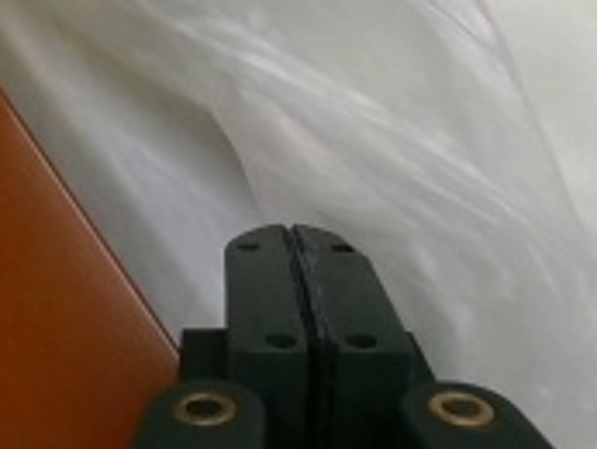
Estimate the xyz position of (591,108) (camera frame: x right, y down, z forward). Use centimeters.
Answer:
(7.5, -2.9, 20.2)

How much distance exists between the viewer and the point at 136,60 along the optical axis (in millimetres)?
168

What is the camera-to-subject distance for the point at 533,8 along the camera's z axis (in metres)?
0.21

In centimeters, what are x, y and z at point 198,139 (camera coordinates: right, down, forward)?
(-2.3, -1.9, 16.8)

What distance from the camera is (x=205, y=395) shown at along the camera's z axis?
0.240ft

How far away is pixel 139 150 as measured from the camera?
164 millimetres

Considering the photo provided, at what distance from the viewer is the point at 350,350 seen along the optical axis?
78 mm

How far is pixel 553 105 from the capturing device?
7.93 inches

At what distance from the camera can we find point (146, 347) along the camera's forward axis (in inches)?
4.15

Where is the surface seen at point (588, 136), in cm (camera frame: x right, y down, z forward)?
(7.3, -2.2, 20.0)

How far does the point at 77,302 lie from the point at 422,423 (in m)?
0.06

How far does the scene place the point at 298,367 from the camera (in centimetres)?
7.9

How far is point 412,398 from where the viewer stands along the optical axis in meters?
0.07

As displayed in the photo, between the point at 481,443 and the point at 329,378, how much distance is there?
1.9cm

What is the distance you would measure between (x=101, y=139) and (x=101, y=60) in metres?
0.02
